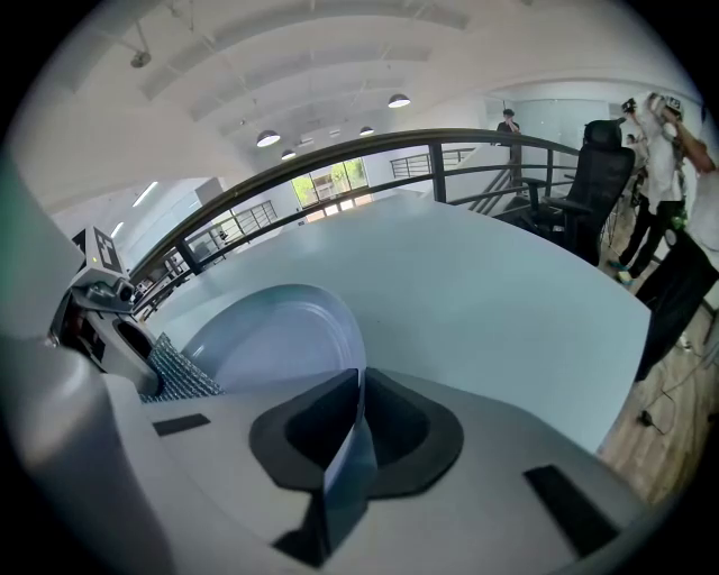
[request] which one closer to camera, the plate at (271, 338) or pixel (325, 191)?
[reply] plate at (271, 338)
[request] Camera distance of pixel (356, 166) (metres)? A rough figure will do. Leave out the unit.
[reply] 5.9
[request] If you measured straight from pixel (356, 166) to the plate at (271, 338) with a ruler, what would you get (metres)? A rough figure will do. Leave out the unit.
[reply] 7.5
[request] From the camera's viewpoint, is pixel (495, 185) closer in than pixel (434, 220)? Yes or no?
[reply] No.
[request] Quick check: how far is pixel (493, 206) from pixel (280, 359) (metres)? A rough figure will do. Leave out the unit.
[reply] 3.7
